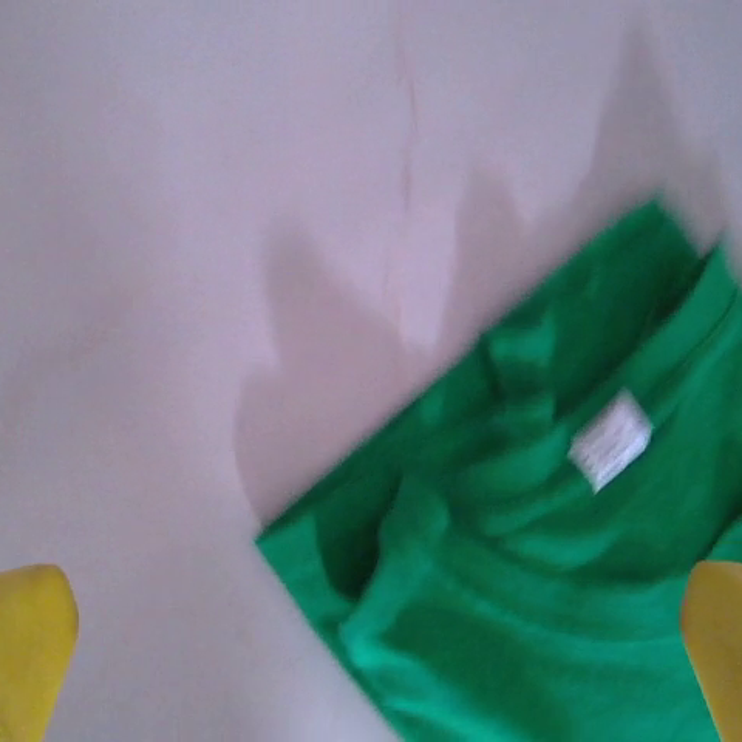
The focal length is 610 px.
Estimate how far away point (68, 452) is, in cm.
23.7
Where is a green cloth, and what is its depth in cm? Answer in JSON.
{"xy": [498, 599], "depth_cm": 23.0}
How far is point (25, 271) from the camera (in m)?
0.246
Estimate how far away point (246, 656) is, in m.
0.234
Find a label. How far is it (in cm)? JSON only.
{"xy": [616, 439], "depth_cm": 24.4}
